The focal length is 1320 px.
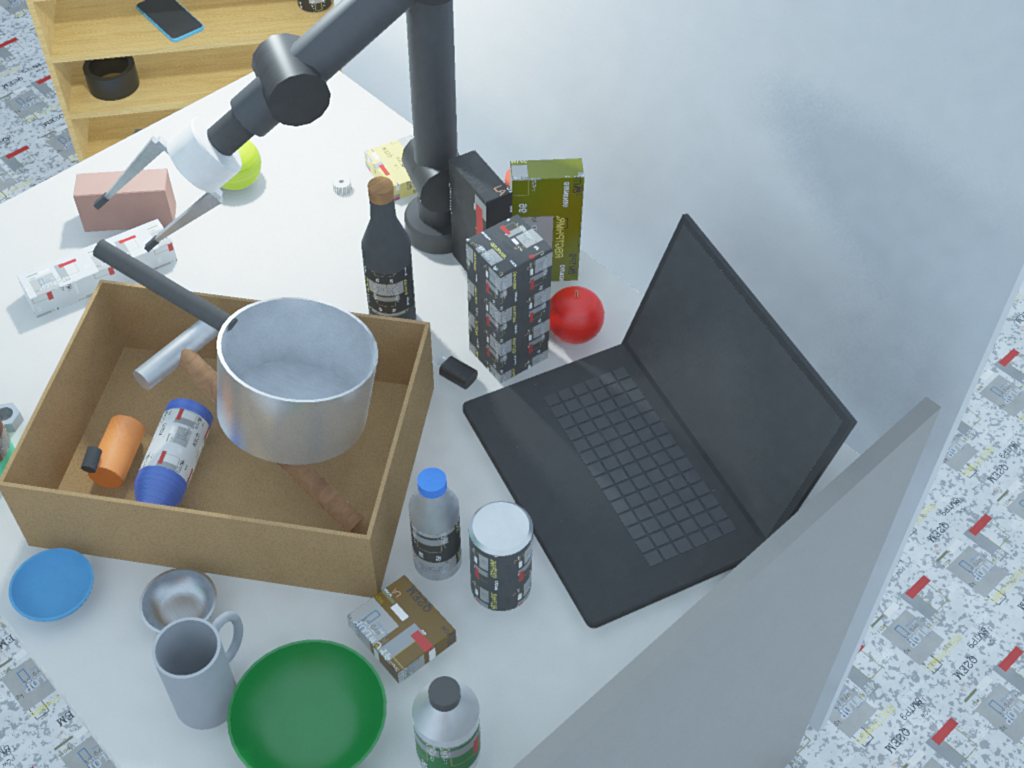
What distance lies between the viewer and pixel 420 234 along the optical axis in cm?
173.9

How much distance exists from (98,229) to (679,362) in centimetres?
81.1

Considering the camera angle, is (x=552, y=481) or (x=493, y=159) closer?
(x=552, y=481)

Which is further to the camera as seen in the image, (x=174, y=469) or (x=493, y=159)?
(x=493, y=159)

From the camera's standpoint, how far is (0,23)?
336.6cm

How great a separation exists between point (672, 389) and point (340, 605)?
18.37 inches

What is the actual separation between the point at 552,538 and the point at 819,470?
30.2 centimetres

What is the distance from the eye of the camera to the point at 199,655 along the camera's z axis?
1343 mm

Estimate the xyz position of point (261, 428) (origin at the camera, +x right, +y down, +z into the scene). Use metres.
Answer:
(-0.262, 0.047, 1.378)

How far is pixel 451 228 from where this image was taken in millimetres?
1723

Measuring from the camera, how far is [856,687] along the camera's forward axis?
2218 mm

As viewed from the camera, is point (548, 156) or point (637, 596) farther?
point (548, 156)

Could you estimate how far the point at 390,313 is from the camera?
1634mm

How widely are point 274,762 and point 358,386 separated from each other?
0.387 metres

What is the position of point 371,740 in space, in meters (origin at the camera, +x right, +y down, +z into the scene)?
(-0.138, 0.351, 1.299)

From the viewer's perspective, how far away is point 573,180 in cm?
159.6

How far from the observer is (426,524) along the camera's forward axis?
1362 mm
